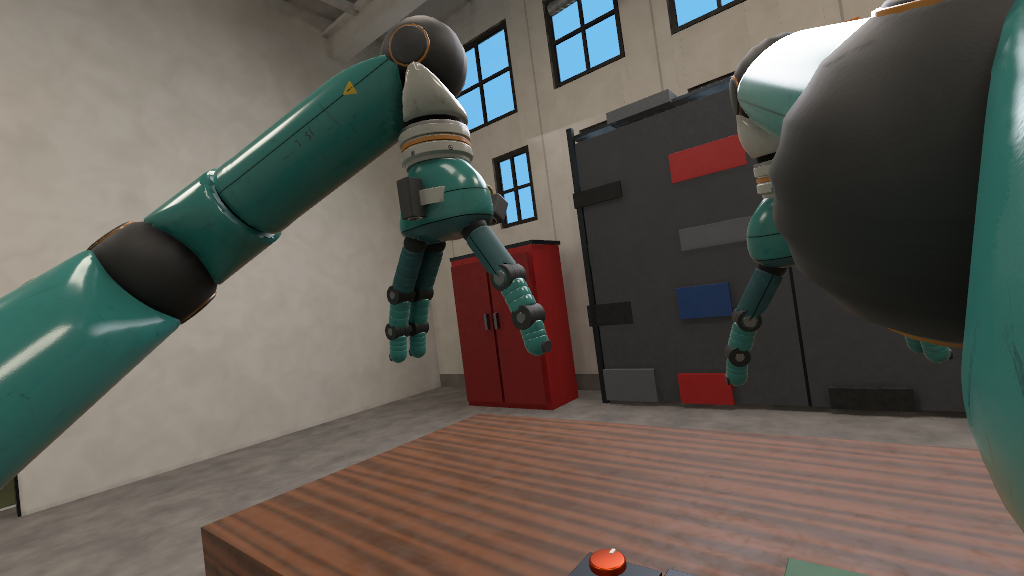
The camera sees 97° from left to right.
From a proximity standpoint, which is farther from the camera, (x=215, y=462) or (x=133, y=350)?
(x=215, y=462)

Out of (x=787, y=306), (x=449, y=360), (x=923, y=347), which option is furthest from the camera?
(x=449, y=360)

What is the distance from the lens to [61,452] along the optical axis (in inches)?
165.87

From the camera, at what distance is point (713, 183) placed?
442.5 centimetres

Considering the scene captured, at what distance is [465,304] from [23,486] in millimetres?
4449

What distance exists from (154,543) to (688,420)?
4271mm

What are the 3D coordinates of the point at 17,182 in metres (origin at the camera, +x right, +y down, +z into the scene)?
(-4.567, -0.974, 4.198)

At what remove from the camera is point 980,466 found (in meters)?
0.899

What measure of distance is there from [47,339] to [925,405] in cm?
490.3

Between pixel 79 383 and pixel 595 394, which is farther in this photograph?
pixel 595 394

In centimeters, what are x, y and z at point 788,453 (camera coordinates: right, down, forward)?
(65.7, 39.3, 108.0)

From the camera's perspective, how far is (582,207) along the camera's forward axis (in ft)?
17.506

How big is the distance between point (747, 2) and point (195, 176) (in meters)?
6.386

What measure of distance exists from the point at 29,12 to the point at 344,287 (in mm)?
4135

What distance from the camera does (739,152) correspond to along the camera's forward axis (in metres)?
4.260

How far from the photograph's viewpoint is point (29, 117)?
4.310 metres

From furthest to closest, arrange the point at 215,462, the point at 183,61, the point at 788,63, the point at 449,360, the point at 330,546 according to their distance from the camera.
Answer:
the point at 449,360 > the point at 183,61 > the point at 215,462 > the point at 330,546 > the point at 788,63

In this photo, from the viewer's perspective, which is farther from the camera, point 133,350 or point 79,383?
point 133,350

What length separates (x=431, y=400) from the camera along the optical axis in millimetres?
6780

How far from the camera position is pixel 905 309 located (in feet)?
0.356

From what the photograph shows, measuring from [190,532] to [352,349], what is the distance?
3.552m

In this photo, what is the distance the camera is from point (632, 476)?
3.493ft

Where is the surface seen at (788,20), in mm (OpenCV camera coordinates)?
(2721, -2632, 4473)
